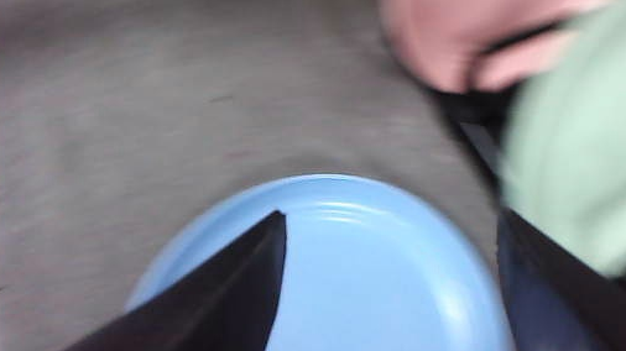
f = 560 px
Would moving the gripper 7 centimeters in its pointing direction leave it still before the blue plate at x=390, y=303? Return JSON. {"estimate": true}
